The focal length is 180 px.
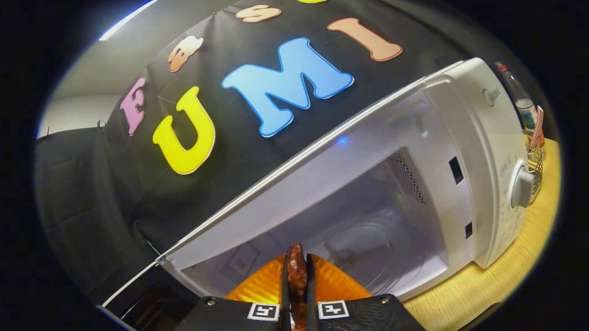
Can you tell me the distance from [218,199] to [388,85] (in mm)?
668

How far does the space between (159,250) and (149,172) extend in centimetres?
42.6

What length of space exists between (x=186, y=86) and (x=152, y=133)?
0.265m

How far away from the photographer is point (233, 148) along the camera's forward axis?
1.715ft

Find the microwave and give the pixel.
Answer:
[436, 159]

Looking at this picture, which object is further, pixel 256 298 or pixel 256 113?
pixel 256 113

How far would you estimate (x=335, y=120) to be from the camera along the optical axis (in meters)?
0.466

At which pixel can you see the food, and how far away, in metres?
(297,272), 0.097 metres

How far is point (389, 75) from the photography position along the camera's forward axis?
1.383ft

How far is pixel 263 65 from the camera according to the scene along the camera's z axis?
485 mm

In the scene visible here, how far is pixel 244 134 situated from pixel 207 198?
0.275 m

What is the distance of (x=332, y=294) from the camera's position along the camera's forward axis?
0.075 m

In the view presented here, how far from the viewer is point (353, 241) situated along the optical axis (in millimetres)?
273

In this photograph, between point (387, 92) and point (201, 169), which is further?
point (201, 169)

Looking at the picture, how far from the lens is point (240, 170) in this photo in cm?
52.5

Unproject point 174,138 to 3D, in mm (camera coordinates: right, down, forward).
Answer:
(-441, -125, 559)

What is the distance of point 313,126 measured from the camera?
0.478 meters

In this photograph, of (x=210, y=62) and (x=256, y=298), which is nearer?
(x=256, y=298)

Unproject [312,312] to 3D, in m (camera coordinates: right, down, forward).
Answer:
(0.008, 0.081, 0.059)
